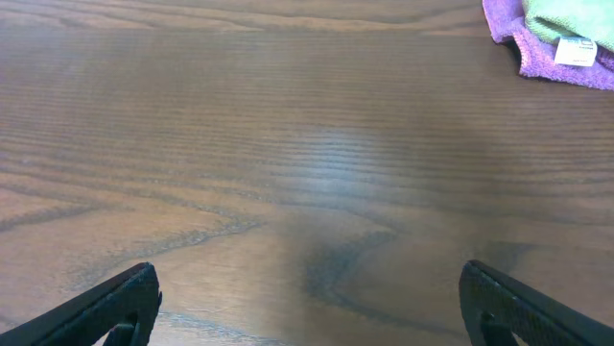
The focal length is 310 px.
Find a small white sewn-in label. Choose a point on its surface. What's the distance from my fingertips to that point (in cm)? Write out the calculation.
Where the fingertips would meet: at (303, 286), depth ≈ 9.5 cm
Small white sewn-in label: at (576, 53), depth ≈ 21.3 cm
Ahead = object depth − fingertip depth = 21.3 − 9.5 = 11.8 cm
Right of the fingertips ≈ 18.8 cm
Down from the fingertips ≈ -11.7 cm
Straight-line distance = √(ahead² + right² + down²) = √(11.8² + 18.8² + (-11.7)²) = 25.1 cm
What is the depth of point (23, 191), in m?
0.215
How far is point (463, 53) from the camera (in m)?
0.254
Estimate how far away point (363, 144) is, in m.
0.218
